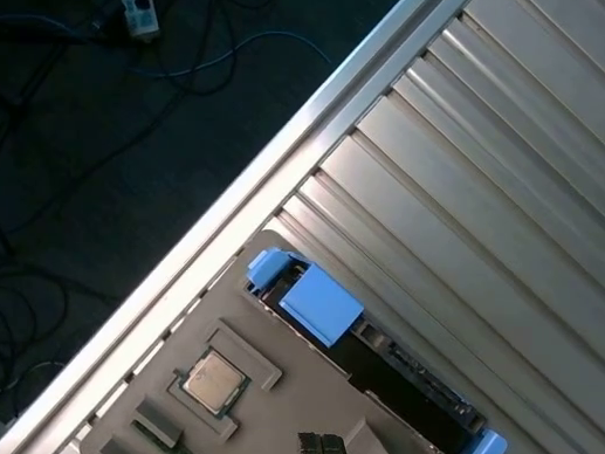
Prompt: In 'from the camera, the processor chip at pixel x=213, y=382 is on the ___ of the disk', which option is incorrect, right or left?
Response: right

Prompt: Making a two-panel strip of the processor chip at pixel x=213, y=382 and the disk arranged as they are in the photo, which panel goes on the right, the processor chip at pixel x=213, y=382 or the disk?
Response: the disk

Prompt: Would `dist(the disk) < dist(the processor chip at pixel x=213, y=382)` evaluate to true, with dist measured from the camera?
Response: yes

